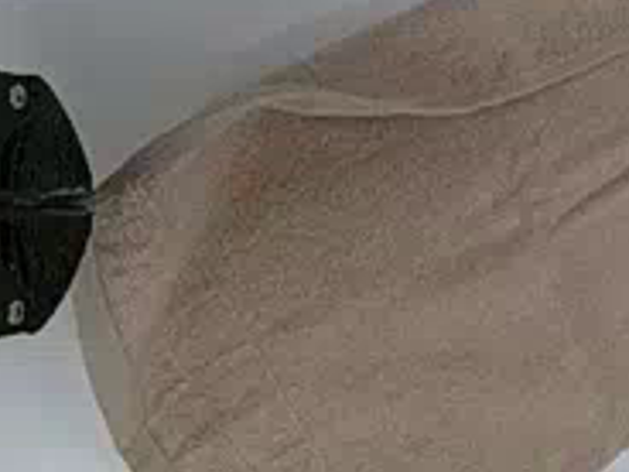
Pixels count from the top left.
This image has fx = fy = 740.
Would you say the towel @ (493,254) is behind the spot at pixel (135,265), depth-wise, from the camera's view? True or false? True
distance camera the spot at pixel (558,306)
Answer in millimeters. The spot at pixel (558,306) sits about 372 millimeters away.
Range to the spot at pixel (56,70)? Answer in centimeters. The camera is 26.9 centimeters from the spot at pixel (56,70).
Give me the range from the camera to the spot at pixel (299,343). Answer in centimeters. The camera is 33.0 centimeters from the spot at pixel (299,343).
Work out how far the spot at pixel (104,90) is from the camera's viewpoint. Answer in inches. Maybe 10.9 inches.
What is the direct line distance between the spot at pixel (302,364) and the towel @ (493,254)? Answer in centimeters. approx 10.3 centimeters
